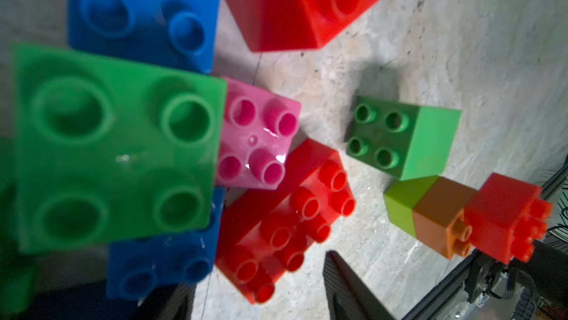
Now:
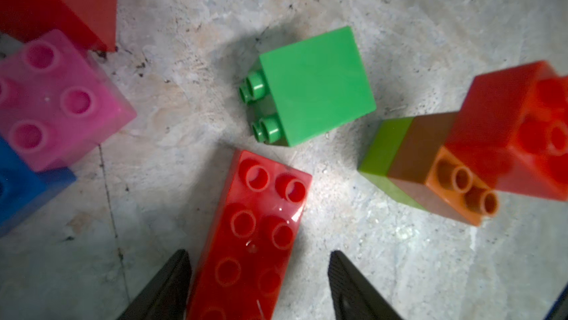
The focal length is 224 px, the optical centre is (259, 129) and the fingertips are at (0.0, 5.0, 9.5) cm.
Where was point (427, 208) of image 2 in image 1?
[418, 236]
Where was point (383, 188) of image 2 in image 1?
[390, 211]
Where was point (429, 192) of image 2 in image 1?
[441, 233]
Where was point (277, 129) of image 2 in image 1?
[396, 163]
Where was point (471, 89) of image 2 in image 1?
[489, 179]
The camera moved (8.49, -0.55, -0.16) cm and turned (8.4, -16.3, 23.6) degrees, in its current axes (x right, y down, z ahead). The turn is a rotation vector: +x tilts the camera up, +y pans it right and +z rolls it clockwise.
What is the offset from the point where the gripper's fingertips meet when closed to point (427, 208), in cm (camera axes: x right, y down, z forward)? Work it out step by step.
Match in image 1: (418, 236)
Lens distortion: small
Corrected for the turn = (418, 236) rotated by (-8.4, 16.3, -23.6) degrees = (620, 202)
Parallax in x = 620 - 427 = 193 px
Pixels from centre = 620 - 259 = 361 px
Depth = (focal length * move right - pixels from centre * move ahead) / parallax = (224 * 8.49 - 361 * (-0.16)) / 193 = (1901.76 - (-57.76)) / 193 = 1959.52 / 193 = 10.2 cm
Right of the camera ~ 7.7 cm
Down from the camera ~ 3.3 cm
Offset = (right, down, depth) - fingertips = (7.7, 3.3, 10.2) - (0.0, 5.0, 9.5) = (7.7, -1.7, 0.7) cm
Between the fingers? no
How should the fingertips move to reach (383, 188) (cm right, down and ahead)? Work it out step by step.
Match in image 1: (390, 211)
Lens distortion: small
Corrected for the turn = (390, 211) rotated by (-8.4, 16.3, -23.6) degrees = (548, 182)
Parallax in x = 548 - 383 = 165 px
Pixels from centre = 548 - 259 = 289 px
Depth = (focal length * move right - pixels from centre * move ahead) / parallax = (224 * 8.49 - 289 * (-0.16)) / 165 = (1901.76 - (-46.24)) / 165 = 1948 / 165 = 11.8 cm
Right of the camera ~ 6.5 cm
Down from the camera ~ 2.9 cm
Offset = (right, down, depth) - fingertips = (6.5, 2.9, 11.8) - (0.0, 5.0, 9.5) = (6.5, -2.1, 2.3) cm
Between the fingers? no
